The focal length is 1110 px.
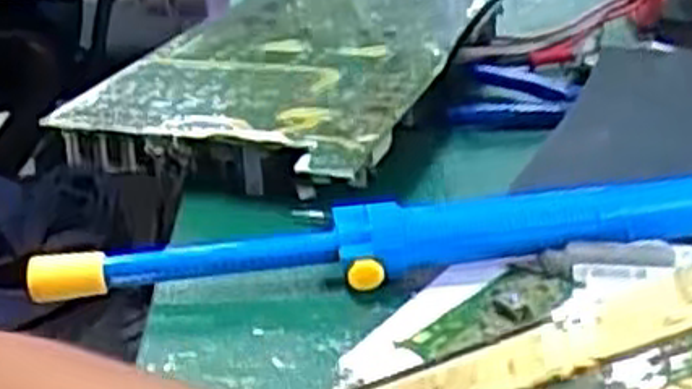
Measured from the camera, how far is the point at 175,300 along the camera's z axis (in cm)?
49.7

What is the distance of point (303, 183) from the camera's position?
0.592 m

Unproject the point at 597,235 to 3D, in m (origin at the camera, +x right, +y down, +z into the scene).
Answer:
(0.111, 0.018, 0.502)

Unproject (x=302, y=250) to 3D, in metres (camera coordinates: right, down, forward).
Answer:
(-0.020, 0.025, 0.498)

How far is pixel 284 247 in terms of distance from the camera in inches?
19.58

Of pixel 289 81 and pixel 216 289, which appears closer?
pixel 216 289

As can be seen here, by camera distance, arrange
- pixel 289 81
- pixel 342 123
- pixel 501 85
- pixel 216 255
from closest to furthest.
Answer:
pixel 216 255 < pixel 342 123 < pixel 289 81 < pixel 501 85

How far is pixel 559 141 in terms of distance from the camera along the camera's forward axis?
0.622 metres

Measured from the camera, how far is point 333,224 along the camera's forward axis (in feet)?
1.687

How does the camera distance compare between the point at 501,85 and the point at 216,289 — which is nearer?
the point at 216,289

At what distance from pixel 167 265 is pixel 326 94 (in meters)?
0.202

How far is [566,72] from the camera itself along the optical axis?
0.805 m

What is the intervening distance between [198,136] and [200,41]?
18.9 centimetres

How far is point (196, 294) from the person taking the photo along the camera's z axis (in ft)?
1.619

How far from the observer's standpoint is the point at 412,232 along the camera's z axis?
0.490 meters

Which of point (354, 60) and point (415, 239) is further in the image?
point (354, 60)

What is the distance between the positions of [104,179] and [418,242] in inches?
34.10

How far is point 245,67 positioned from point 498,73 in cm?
18.0

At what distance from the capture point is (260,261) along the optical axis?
50.1cm

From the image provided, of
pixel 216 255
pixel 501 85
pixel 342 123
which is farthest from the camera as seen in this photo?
pixel 501 85

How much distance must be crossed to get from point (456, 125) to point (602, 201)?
0.218 metres

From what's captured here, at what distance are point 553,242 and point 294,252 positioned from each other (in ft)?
0.376

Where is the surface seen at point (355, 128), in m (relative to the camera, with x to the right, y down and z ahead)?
(0.005, -0.035, 0.596)
